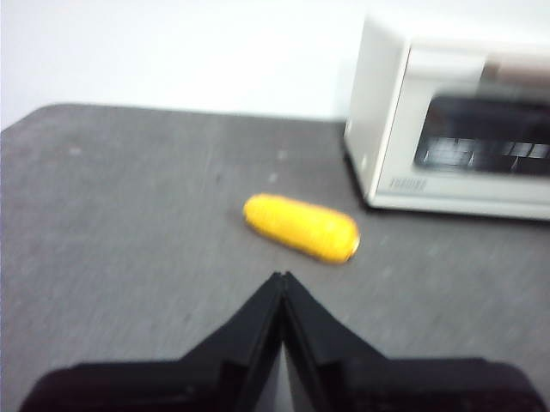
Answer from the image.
fingers-to-oven vertical offset, tool frame: 0.5cm up
the yellow vegetable depth estimate: 39.2cm
the oven approach depth from the jaw tips: 30.6cm
